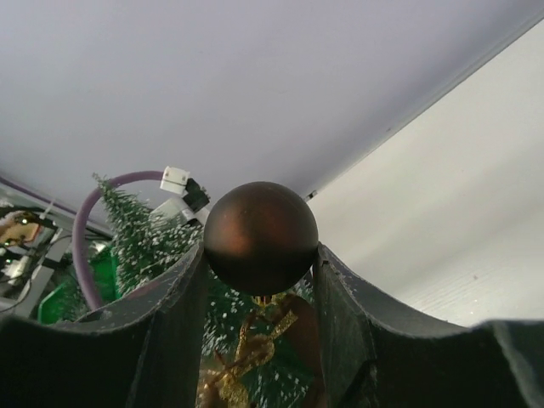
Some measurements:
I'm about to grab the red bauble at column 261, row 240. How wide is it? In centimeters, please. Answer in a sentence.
In reality, the red bauble at column 261, row 240 is 4.4 centimeters wide.

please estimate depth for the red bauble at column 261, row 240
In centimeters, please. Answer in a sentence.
The red bauble at column 261, row 240 lies at roughly 12.1 centimeters from the camera.

